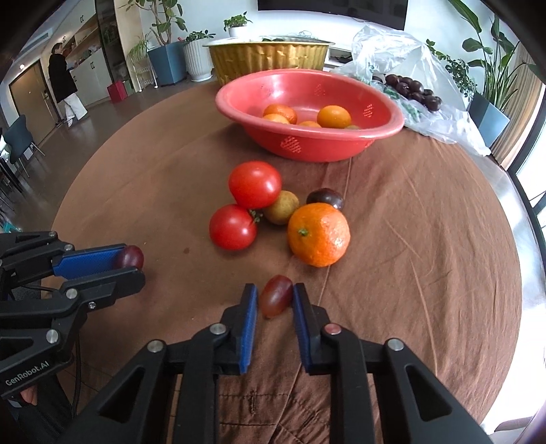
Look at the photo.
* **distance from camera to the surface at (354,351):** 6.3cm
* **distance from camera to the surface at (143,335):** 11.2cm
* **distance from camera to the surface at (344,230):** 11.6cm
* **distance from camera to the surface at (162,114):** 27.9cm
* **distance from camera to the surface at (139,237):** 15.3cm
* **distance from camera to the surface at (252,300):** 10.2cm
